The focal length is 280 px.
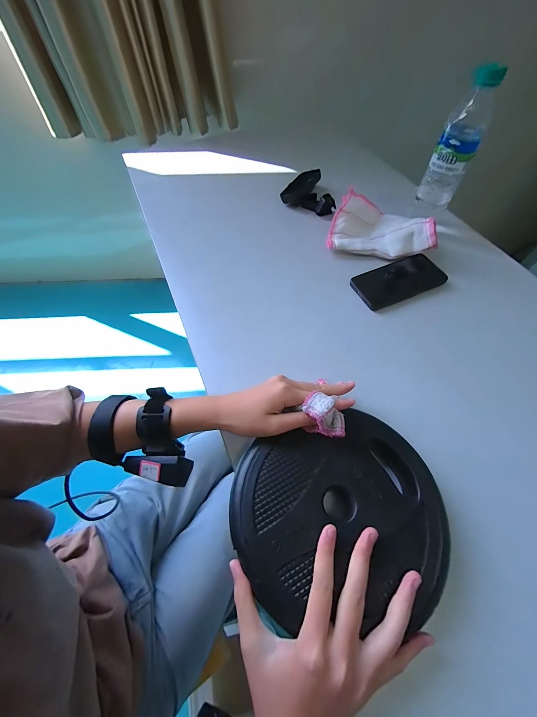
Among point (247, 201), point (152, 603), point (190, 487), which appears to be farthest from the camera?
point (247, 201)

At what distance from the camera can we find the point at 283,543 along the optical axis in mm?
249

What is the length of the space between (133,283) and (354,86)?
1302 millimetres

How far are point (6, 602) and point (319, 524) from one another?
0.243 metres

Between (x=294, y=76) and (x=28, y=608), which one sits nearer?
(x=28, y=608)

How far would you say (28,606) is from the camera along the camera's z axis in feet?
0.715

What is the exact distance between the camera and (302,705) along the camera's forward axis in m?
0.194

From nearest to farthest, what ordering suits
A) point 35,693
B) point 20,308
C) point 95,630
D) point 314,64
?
point 35,693
point 95,630
point 314,64
point 20,308

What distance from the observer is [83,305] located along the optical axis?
1403mm

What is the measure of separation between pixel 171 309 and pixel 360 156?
1.117 metres

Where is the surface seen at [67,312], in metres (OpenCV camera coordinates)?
(-1.003, -0.228, 1.398)

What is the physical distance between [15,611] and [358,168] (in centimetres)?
159.7

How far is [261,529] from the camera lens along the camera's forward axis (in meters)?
0.256

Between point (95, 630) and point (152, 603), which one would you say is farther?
point (152, 603)

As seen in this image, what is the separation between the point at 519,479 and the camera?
37.9 cm

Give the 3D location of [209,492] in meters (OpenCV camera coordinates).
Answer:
(-0.120, 0.270, 0.567)

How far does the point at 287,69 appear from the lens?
1.076 meters

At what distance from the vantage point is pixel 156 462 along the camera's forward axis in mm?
297

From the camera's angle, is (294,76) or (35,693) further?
(294,76)

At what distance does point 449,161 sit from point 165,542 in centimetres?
79.6

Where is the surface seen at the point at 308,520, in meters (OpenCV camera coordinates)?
(0.037, 0.149, 0.259)

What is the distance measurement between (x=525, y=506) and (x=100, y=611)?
0.555m

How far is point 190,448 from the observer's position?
60.4 centimetres
